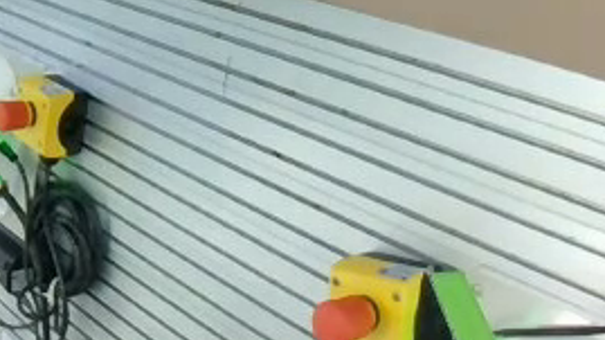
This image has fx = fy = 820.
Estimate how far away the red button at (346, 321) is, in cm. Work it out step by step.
Real size ≈ 4.9 cm
Endpoints: (312, 327), (377, 317)
Size in the image = sqrt((377 - 312)^2 + (327 - 317)^2) = 66 px
Depth = focal length * real size / size in the image = 820 * 4.9 / 66 = 60.9 cm
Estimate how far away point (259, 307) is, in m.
0.779
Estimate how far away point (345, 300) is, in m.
0.601
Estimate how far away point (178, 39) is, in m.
0.844
